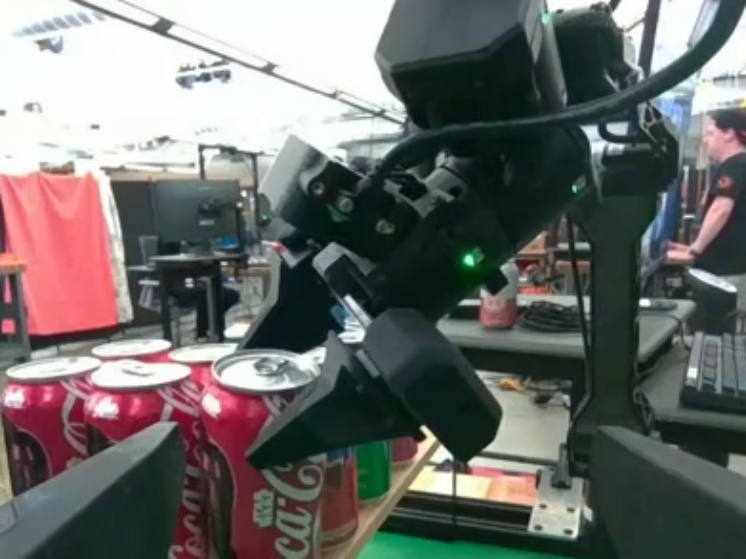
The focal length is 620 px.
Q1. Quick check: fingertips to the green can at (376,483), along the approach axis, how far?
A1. ~29.2 cm.

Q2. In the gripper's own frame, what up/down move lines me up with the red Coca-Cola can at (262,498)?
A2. Down by 12.0 cm.

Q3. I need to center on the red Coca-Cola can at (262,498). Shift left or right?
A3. Left.

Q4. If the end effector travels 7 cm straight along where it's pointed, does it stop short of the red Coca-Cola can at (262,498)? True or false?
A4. True.

